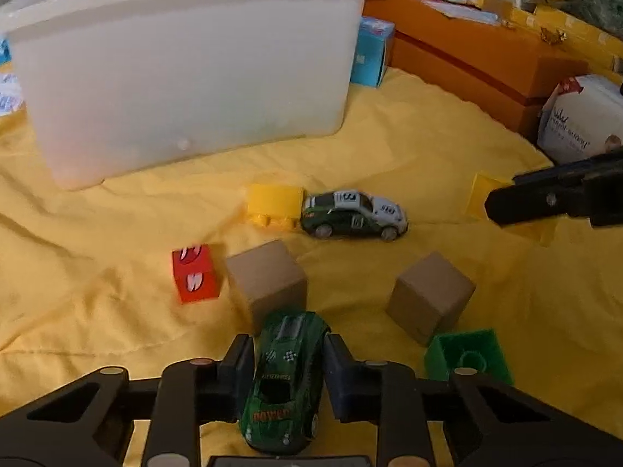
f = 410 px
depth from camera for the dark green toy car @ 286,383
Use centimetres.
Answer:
~13.7 centimetres
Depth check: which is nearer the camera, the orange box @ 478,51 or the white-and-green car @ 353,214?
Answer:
The white-and-green car
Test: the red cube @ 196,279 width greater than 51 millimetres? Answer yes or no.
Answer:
No
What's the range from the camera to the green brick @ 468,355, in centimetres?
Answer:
~15.1 centimetres
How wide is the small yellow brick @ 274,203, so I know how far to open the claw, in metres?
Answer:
~0.034 metres
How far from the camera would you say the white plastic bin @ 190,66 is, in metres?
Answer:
~0.241 metres
